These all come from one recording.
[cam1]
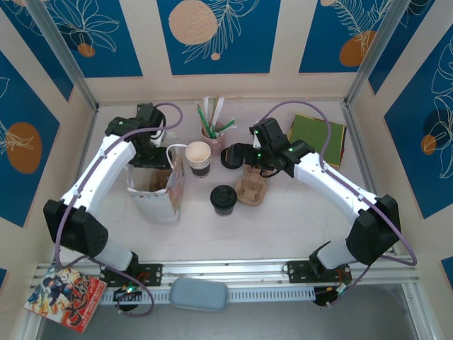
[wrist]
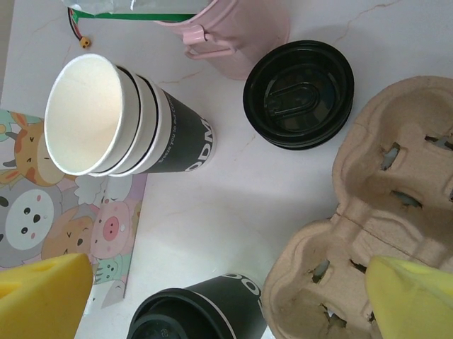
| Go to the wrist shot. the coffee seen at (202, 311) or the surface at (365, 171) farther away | surface at (365, 171) |
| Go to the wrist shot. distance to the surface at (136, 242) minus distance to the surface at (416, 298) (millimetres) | 283 |
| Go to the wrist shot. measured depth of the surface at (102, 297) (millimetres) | 324 |
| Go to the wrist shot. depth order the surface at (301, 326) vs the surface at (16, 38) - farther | surface at (16, 38) |
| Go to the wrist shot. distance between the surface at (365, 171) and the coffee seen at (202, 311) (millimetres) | 152 |
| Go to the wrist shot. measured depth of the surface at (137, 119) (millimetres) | 191 |
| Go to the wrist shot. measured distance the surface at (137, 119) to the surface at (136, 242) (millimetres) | 213 |
